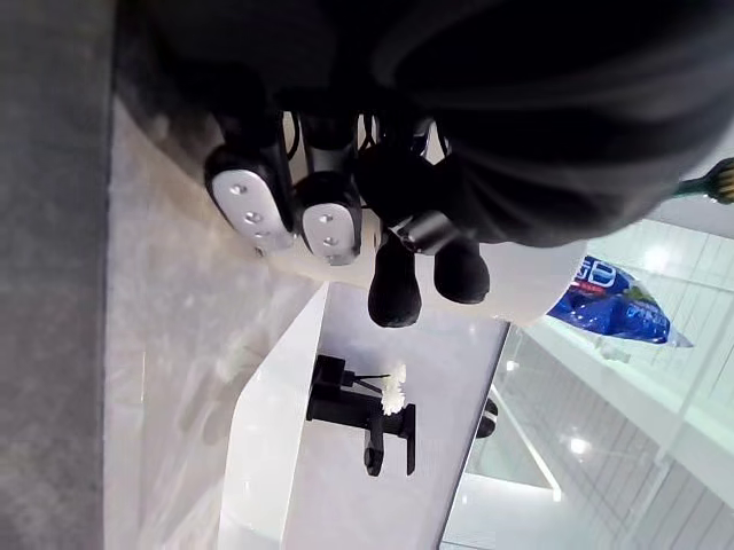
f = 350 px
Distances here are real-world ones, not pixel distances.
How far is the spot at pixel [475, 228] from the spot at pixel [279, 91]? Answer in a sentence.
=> Measured point to point, the spot at pixel [475, 228] and the spot at pixel [279, 91] are 1.9 inches apart.
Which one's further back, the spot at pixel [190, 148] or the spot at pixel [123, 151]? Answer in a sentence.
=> Of the spot at pixel [190, 148] and the spot at pixel [123, 151], the more remote from the camera is the spot at pixel [190, 148].
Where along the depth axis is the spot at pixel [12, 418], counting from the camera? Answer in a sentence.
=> The spot at pixel [12, 418] is at a depth of 2.8 inches.
